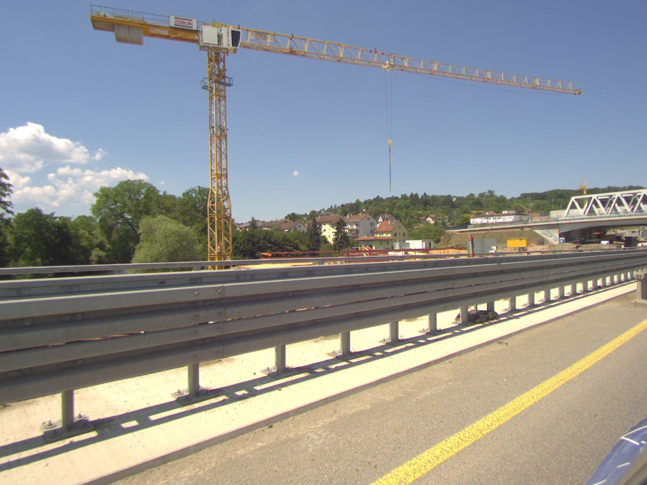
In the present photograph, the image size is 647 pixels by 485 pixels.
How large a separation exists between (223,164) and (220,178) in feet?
5.93

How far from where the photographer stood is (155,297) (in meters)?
62.3

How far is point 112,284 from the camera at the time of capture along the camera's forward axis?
3.15 m

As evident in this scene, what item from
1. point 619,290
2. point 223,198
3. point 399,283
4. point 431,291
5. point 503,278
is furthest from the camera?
point 223,198

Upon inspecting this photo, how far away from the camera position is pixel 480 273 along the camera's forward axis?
6969 mm

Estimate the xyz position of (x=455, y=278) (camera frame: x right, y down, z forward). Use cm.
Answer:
(202, 54, 629)

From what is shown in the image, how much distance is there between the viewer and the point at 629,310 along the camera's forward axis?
895 cm

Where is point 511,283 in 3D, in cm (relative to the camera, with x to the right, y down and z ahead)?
(347, 72, 763)

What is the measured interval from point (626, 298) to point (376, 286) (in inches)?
356

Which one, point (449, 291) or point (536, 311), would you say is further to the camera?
point (536, 311)

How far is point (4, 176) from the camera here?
193 feet

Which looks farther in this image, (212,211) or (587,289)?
(212,211)

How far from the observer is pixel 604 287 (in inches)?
489

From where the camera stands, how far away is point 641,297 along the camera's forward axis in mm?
9508

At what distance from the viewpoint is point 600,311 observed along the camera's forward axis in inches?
340

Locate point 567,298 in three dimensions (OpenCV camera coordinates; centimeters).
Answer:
(593, 131, 1007)

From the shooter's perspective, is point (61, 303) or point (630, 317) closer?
point (630, 317)

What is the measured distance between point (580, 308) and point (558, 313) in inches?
47.0

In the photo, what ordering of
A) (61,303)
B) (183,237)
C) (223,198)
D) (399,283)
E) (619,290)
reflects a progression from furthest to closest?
(183,237) > (223,198) > (61,303) > (619,290) > (399,283)

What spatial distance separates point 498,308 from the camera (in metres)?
8.56

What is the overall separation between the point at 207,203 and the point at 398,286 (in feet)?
145

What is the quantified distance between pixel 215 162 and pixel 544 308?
4228 centimetres

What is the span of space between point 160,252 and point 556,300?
65538mm
